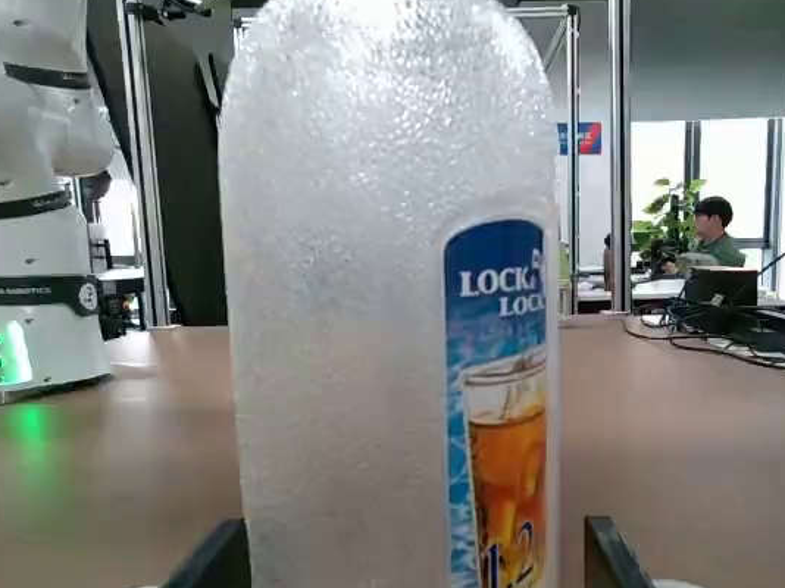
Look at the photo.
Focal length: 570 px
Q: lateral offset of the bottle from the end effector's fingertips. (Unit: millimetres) 4mm left
